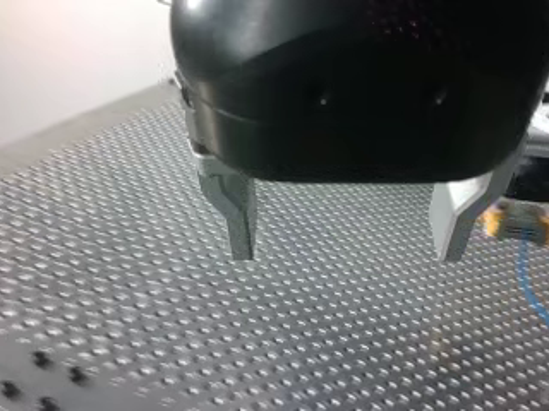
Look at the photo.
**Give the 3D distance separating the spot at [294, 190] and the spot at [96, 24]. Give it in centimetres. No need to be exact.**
About 109cm

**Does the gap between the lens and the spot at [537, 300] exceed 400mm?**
Yes

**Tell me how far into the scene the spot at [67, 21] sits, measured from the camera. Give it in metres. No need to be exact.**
About 1.55m

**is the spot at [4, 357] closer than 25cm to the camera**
No

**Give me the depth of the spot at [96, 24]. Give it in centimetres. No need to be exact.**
About 152cm

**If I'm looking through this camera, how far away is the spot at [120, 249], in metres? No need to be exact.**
About 0.52m

